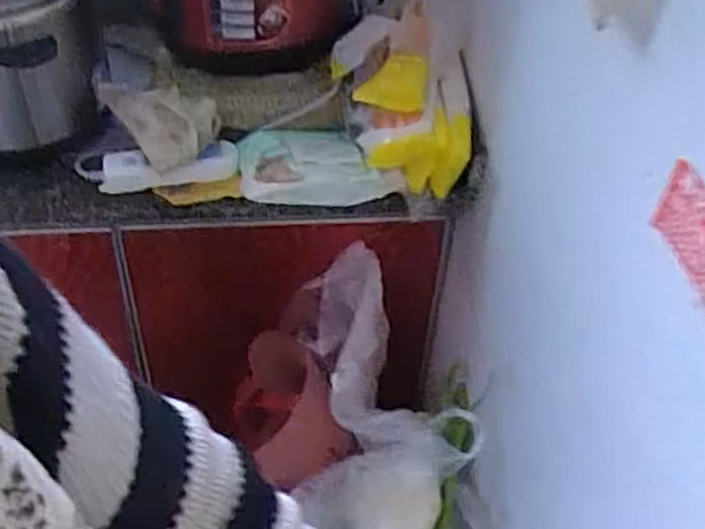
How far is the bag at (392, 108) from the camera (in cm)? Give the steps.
Opposite edges: (373, 14), (441, 200)
Actual span ≈ 23.9 cm
Apparent span = √((441 − 373)² + (200 − 14)²) = 198 px
Focal length ≈ 760 px
Distance from the camera = focal length × actual span / apparent span = 760 × 23.9 / 198 = 91.7 cm
